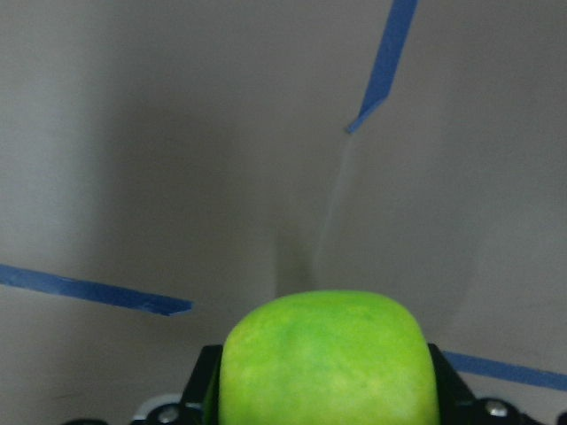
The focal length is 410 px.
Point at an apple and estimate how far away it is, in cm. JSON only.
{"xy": [317, 358], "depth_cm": 13.0}
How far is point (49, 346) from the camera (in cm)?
19.9
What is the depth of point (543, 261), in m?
0.20
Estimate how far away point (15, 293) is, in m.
0.19
